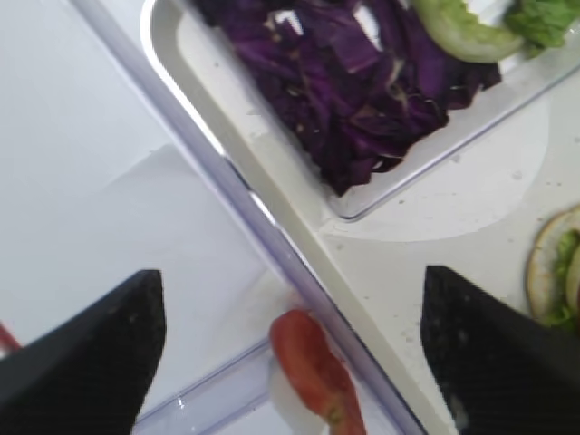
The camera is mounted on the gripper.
Getting the fingertips onto the tomato slices at pixel column 313, row 372 requires moving 1.0 centimetres to the right, 8.7 centimetres down and 6.7 centimetres forward.
